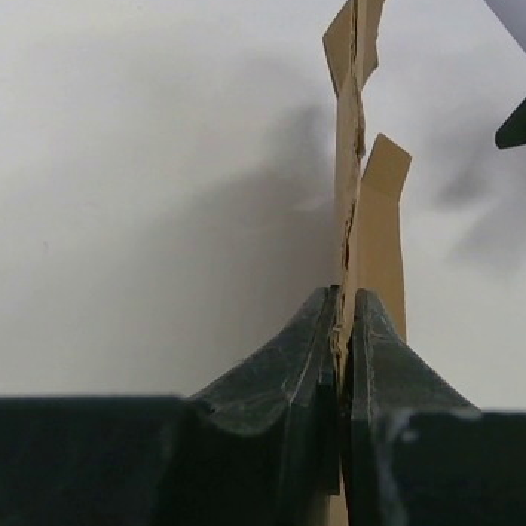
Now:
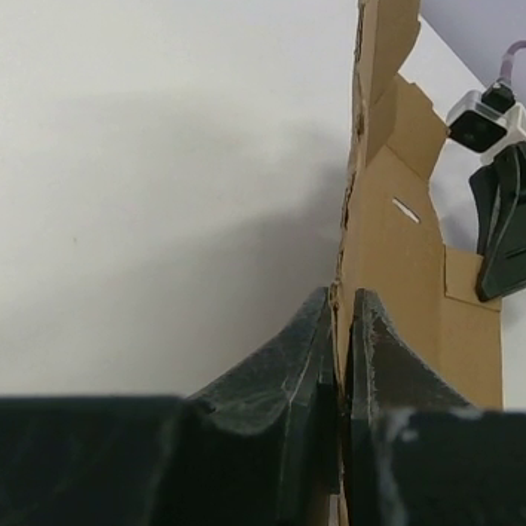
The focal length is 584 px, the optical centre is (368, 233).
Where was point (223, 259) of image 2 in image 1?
[202, 240]
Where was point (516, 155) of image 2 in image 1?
moved
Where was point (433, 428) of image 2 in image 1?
on the gripper
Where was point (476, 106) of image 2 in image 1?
moved
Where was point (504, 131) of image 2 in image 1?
moved
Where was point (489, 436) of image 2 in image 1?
on the gripper
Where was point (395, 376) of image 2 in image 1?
on the gripper
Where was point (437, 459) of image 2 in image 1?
on the gripper
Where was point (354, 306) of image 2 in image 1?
on the gripper
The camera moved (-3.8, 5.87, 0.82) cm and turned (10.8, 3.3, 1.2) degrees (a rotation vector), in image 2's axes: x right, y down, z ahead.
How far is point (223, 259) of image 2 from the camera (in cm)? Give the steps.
Same point in image 1: (202, 240)
Lens distortion: small
With the camera's turn undone = (202, 240) rotated by (-10.8, -3.3, -1.2) degrees = (162, 357)
Disparity in y = 357 - 259 = 98 px
Pixels from centre = 357 - 233 = 124 px
Depth = (focal length * move down - pixels from centre * move ahead) / disparity = (584 * 5.87 - 124 * 0.82) / 98 = (3428.08 - 101.68) / 98 = 3326.4 / 98 = 33.9 cm
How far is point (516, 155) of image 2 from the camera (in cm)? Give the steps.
Same point in image 1: it moved, so can't triangulate
Estimated depth ~ 43.0 cm
